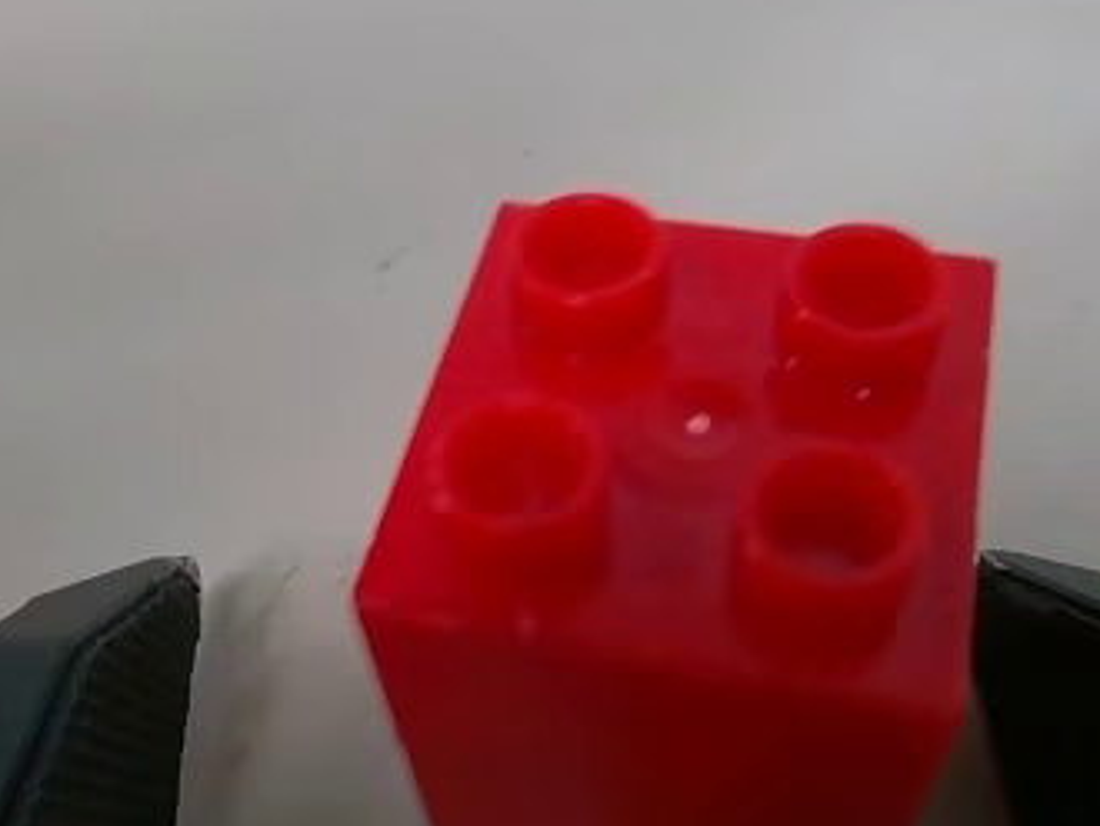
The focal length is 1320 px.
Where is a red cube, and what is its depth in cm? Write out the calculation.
Position in the image: (665, 594)
Endpoints: (403, 474), (969, 615)
Span in the image = √((969 − 403)² + (615 − 474)²) = 583 px
True span ≈ 3.2 cm
Distance from the camera = focal length × true span ÷ span in the image = 1320 × 3.2 ÷ 583 = 7.2 cm
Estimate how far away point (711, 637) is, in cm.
6.9
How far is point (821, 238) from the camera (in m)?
0.079
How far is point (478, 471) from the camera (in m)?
0.074
